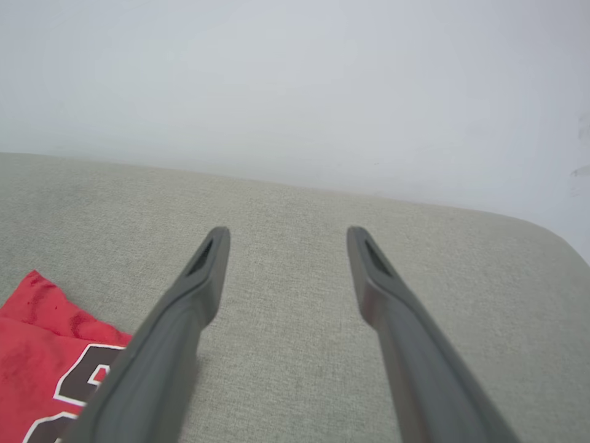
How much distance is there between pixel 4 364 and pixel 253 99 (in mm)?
510

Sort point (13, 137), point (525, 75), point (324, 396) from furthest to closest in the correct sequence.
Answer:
point (13, 137)
point (525, 75)
point (324, 396)

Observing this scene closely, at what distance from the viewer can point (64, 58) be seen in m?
0.583

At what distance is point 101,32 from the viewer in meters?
0.539

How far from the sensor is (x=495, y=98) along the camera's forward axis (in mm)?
499

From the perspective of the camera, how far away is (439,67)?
48.6 centimetres

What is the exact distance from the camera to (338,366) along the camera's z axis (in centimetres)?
25.0

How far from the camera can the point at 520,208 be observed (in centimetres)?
60.3

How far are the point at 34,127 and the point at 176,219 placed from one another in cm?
63.1

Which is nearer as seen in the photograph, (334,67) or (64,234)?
(64,234)

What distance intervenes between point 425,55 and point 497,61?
0.110 m

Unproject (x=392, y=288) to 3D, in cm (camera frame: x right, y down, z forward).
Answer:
(2.6, 1.8, 8.1)

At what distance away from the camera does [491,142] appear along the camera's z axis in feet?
1.772

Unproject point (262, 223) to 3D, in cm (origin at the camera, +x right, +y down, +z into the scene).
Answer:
(-4.2, 0.2, 38.6)

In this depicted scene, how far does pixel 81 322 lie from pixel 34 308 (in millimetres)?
44

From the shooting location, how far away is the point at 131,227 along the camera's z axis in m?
0.364

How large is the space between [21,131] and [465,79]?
997 mm

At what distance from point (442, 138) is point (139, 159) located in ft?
2.123

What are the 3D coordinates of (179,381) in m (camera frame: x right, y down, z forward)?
(-0.025, 0.035, 0.065)

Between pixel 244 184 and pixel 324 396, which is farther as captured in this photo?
pixel 244 184

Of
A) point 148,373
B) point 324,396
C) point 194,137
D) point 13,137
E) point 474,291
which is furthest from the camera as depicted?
point 13,137

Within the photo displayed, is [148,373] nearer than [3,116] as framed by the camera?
Yes

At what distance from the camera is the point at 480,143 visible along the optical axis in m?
0.543
